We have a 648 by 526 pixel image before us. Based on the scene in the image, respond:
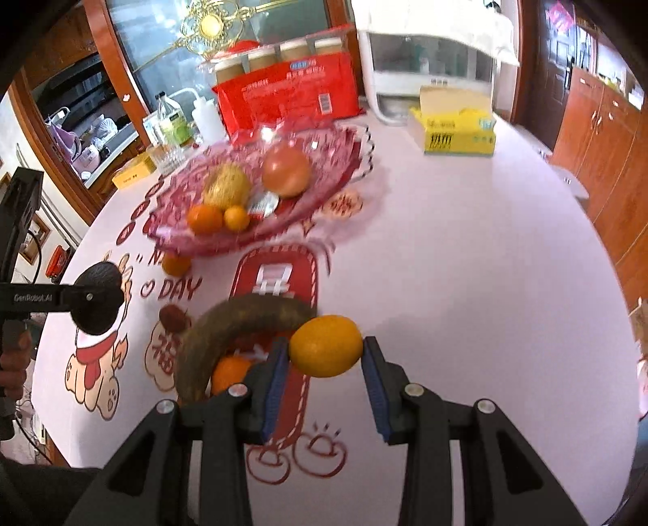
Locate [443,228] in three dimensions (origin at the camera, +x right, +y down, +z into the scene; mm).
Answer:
(134, -57, 252)

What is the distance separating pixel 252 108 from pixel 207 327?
1.445 ft

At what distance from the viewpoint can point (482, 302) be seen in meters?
0.199

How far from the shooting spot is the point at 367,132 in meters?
0.396

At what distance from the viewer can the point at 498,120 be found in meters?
0.397

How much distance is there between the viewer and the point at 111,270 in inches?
6.79

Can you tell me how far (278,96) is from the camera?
0.382m

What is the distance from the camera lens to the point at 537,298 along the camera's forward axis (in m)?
0.186

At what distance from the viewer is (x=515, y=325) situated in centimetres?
17.9

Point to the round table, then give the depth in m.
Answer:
(445, 263), 0.228 m

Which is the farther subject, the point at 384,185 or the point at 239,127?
the point at 239,127

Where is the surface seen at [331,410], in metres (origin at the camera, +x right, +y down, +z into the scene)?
(0.005, 0.104, 0.176)

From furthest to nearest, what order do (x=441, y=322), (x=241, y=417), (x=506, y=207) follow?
1. (x=506, y=207)
2. (x=441, y=322)
3. (x=241, y=417)

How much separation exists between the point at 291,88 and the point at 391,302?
0.439m

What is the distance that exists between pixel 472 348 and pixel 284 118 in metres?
0.502

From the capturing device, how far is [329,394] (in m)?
0.183

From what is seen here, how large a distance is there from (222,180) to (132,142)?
5.576ft

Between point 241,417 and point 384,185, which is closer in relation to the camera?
point 241,417
